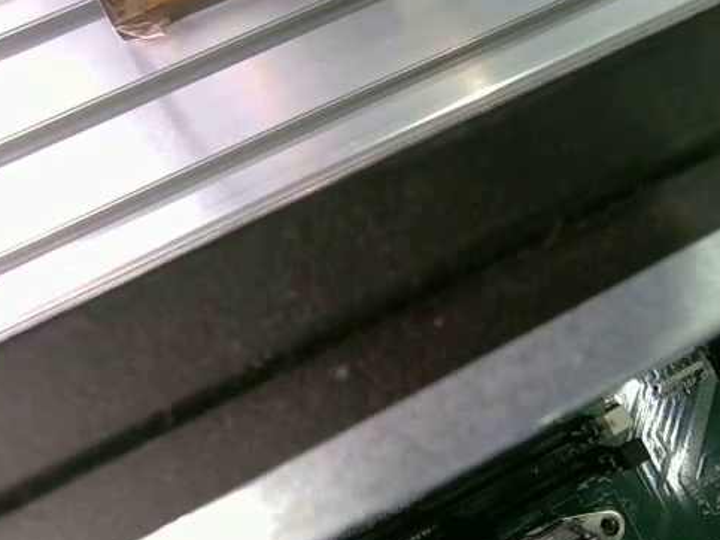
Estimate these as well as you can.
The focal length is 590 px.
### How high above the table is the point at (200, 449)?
165 millimeters

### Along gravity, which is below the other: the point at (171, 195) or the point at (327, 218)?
the point at (171, 195)

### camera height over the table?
199 millimeters

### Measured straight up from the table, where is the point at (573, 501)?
18 millimeters

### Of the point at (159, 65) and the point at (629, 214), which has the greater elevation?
the point at (629, 214)

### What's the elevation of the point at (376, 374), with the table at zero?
165 millimeters

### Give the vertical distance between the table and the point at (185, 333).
166 millimeters

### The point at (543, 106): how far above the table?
167 millimeters

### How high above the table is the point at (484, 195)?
166 millimeters

